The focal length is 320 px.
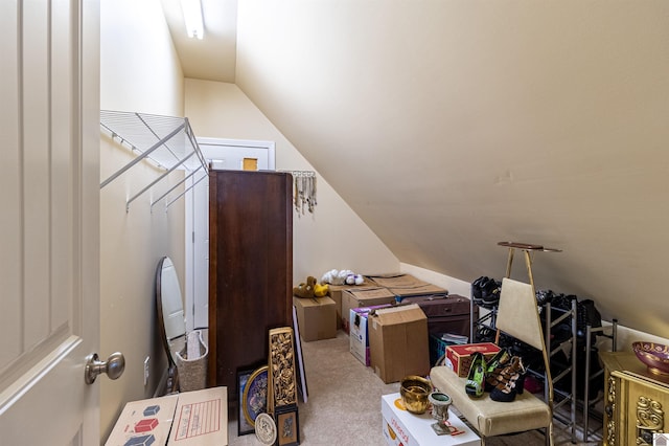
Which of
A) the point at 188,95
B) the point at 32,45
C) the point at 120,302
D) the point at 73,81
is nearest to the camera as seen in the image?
the point at 32,45

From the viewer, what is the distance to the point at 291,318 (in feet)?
6.81

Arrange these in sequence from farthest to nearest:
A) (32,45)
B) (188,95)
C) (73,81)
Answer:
(188,95) > (73,81) > (32,45)

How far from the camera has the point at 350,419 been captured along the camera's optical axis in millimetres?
1989

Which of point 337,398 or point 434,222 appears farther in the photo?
point 434,222

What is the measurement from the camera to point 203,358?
75.9 inches

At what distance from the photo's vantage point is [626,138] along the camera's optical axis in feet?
3.59

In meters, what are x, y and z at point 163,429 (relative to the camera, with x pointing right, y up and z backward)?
(-0.73, -0.89, -1.37)

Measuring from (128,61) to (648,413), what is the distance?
2922mm

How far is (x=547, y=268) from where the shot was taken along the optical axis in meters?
2.11

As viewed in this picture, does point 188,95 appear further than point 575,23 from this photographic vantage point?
Yes

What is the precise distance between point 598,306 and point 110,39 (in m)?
3.03

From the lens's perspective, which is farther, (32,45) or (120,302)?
(120,302)

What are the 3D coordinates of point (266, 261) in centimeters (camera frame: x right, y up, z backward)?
(-44, -24, -203)

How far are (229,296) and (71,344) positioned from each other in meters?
1.33

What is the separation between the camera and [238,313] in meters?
1.98

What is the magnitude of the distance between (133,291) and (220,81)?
267 centimetres

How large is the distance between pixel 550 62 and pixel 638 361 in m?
1.66

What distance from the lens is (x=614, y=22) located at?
0.87m

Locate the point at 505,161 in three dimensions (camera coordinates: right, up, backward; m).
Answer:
(0.84, 0.30, -1.57)

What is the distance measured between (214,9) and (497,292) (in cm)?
284

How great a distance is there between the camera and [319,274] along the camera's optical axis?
3883 mm

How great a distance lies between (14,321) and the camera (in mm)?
469
